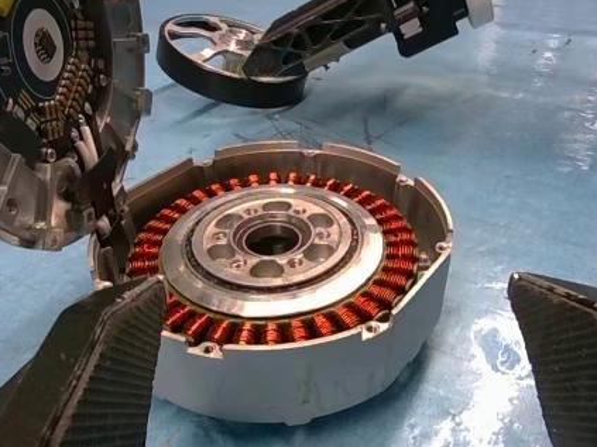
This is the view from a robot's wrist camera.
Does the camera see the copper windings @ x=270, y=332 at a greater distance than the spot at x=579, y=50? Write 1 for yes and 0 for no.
0
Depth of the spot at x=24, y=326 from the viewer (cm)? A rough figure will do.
15cm or so.
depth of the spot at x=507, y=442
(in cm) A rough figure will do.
That's 12cm.
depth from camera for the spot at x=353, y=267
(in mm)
Estimated at 136mm.
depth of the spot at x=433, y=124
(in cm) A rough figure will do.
Around 26cm.
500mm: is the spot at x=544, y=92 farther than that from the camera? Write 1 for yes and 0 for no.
0
